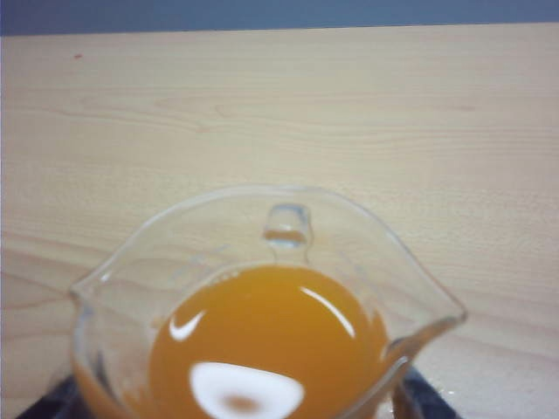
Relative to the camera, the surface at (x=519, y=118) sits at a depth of 239 mm.
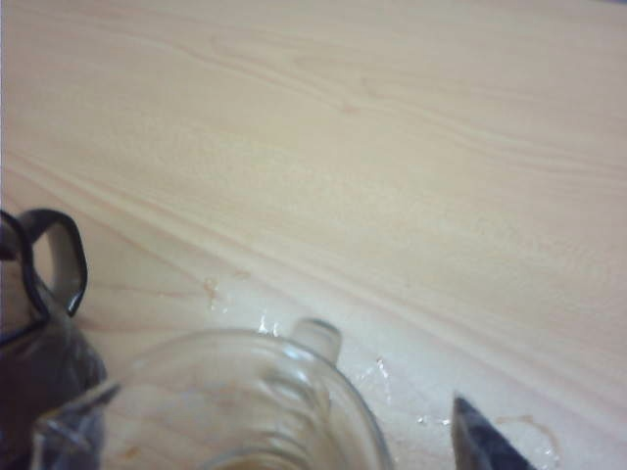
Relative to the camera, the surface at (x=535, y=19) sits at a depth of 336 mm.
